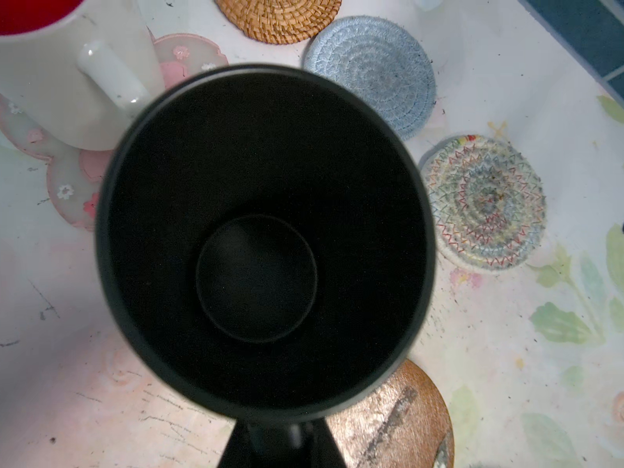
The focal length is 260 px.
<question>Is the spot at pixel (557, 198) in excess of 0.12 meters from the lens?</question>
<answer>yes</answer>
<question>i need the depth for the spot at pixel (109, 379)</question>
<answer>13.9 centimeters</answer>
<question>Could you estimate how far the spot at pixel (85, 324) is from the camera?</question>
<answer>14.1 centimeters</answer>
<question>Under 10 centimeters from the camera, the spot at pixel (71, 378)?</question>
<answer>no</answer>
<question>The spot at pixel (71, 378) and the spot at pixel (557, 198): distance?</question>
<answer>37.5 centimeters</answer>
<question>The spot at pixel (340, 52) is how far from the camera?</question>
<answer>21.4 centimeters</answer>
